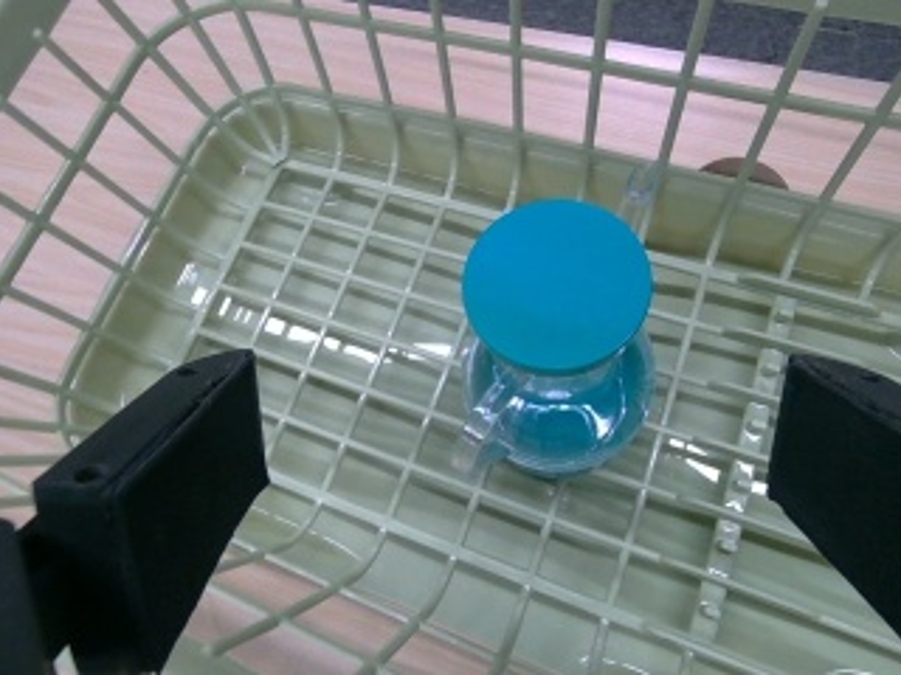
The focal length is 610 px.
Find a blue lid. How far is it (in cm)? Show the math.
Location: (556, 274)
Opposite edges: (463, 286), (649, 286)
Size in pixels = 649 − 463 = 186 px
True size ≈ 4.1 cm
Depth = focal length × true size / size in pixels = 610 × 4.1 / 186 = 13.4 cm
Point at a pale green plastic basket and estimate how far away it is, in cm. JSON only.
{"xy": [195, 184], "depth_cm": 29.5}
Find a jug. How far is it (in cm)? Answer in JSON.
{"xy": [589, 403], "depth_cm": 17.4}
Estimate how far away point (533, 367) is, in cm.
13.3
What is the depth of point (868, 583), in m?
0.080
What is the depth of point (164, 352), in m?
0.288
